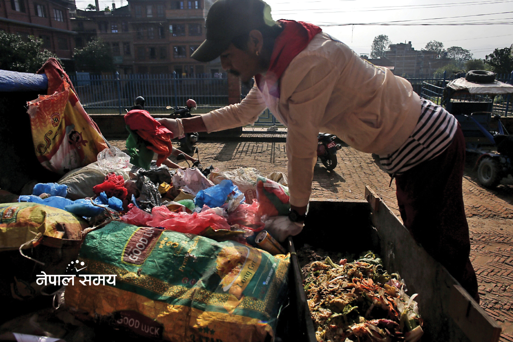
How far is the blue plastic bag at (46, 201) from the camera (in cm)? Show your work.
Edges: (20, 195), (70, 204)
Real span ≈ 35.5 cm
Apparent span = √((70 − 20)² + (204 − 195)²) = 51 px
Focal length ≈ 300 px
Distance from the camera = focal length × real span / apparent span = 300 × 35.5 / 51 = 208.8 cm
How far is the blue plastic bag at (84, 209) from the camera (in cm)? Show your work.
Edges: (65, 205), (102, 212)
Real span ≈ 23.4 cm
Apparent span = √((102 − 65)² + (212 − 205)²) = 38 px
Distance from the camera = focal length × real span / apparent span = 300 × 23.4 / 38 = 184.7 cm
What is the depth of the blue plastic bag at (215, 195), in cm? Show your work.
Edges: (195, 205), (237, 186)
Real span ≈ 36.4 cm
Apparent span = √((237 − 195)² + (205 − 186)²) = 46 px
Distance from the camera = focal length × real span / apparent span = 300 × 36.4 / 46 = 237.4 cm
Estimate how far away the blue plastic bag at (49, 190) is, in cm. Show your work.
Edges: (33, 188), (66, 190)
Real span ≈ 27.0 cm
Apparent span = √((66 − 33)² + (190 − 188)²) = 33 px
Distance from the camera = focal length × real span / apparent span = 300 × 27.0 / 33 = 245.5 cm
